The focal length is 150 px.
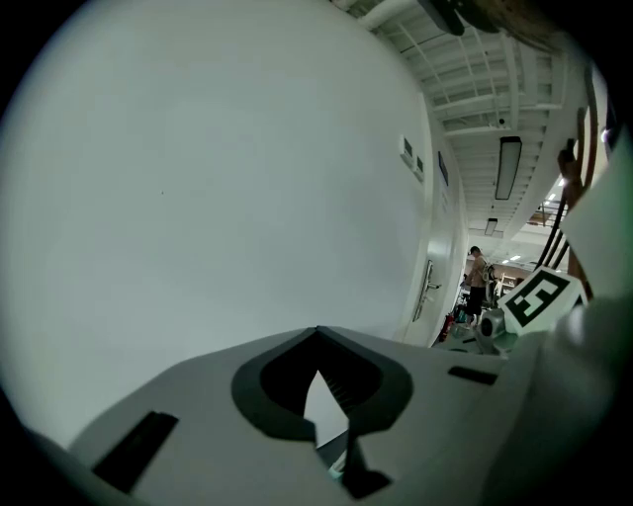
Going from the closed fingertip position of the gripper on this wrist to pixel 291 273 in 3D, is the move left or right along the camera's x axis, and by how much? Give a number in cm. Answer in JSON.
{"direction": "left", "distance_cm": 4.9}

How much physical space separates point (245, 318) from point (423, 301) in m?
0.884

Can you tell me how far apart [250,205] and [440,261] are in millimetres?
1159

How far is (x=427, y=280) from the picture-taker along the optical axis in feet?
2.191

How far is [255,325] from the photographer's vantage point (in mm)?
203

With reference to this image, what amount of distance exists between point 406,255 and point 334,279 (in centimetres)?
34.5

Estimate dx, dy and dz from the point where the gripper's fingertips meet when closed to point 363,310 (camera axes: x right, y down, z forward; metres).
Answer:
(0.113, 0.099, 0.257)

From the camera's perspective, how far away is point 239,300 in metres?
0.187

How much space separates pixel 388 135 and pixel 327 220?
0.359 m

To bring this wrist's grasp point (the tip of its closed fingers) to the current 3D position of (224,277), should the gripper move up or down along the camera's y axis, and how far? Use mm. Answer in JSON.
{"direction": "up", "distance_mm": 22}

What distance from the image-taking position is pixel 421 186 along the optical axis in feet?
1.723

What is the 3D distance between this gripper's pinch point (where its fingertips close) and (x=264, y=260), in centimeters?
13.2

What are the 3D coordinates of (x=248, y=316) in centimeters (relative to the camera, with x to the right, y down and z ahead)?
(-10.0, 9.3, 19.6)

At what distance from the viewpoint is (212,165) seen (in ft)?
0.479

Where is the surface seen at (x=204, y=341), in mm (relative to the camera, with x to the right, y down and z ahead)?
(-156, 122, 158)

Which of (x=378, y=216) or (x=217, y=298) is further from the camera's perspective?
(x=378, y=216)

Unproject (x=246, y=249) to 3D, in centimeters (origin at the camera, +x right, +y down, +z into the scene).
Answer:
(-9.4, -0.5, 18.7)

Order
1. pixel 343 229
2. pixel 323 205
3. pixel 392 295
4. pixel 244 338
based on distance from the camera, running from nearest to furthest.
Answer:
pixel 244 338
pixel 323 205
pixel 343 229
pixel 392 295

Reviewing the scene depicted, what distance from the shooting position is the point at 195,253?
0.149m

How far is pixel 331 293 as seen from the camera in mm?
289

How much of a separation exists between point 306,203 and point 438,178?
0.934 metres

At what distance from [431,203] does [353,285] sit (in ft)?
1.807

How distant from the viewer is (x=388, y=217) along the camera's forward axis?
379mm

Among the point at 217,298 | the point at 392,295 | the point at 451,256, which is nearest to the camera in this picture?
the point at 217,298

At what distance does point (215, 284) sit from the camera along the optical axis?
0.166 m

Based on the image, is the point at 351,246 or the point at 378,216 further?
the point at 378,216

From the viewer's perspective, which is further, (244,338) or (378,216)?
(378,216)
